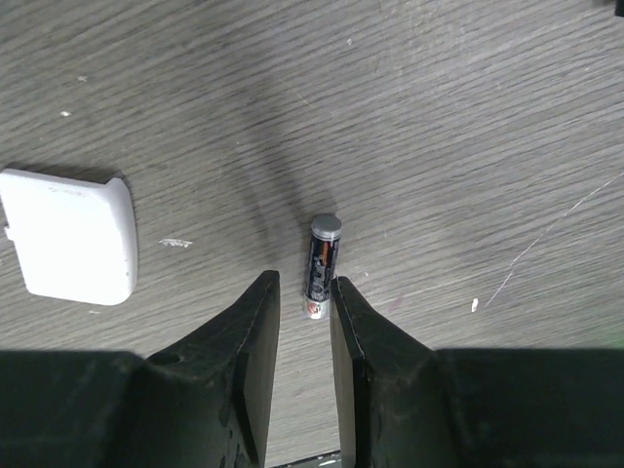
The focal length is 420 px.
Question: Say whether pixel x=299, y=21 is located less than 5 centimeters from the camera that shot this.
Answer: Nope.

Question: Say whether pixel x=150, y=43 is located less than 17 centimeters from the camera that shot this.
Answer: Yep.

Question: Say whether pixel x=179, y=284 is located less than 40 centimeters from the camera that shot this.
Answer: Yep.

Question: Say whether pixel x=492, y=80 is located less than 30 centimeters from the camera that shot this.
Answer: Yep.

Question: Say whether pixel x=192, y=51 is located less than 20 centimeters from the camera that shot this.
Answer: Yep.

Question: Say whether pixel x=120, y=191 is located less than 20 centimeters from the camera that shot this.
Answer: Yep.

